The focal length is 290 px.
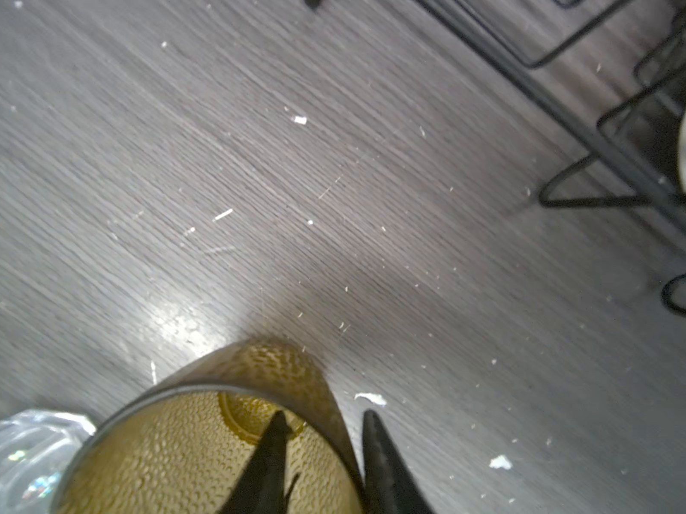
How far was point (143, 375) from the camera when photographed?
135 millimetres

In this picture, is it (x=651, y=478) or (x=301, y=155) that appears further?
(x=651, y=478)

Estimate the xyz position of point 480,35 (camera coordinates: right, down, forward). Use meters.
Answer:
(0.068, -0.104, 0.149)

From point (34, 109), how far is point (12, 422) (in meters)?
0.14

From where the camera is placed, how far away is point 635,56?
15.6cm

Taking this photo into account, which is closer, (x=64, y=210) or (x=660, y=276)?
(x=64, y=210)

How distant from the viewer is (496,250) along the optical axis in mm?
153

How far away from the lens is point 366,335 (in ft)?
0.48

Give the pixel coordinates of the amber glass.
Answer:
(182, 458)

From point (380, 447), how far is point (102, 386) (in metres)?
0.14

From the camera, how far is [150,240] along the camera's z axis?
0.442 feet

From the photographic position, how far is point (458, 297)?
0.495ft

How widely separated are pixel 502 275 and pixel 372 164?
0.09m

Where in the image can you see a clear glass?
(0,454)

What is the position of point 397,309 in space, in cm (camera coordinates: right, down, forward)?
(2.7, 2.5, 14.8)

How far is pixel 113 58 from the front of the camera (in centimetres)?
13.2

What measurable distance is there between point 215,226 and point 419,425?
0.458 feet

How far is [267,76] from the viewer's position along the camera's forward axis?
0.459 ft

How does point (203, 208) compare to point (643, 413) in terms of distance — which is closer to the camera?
point (203, 208)
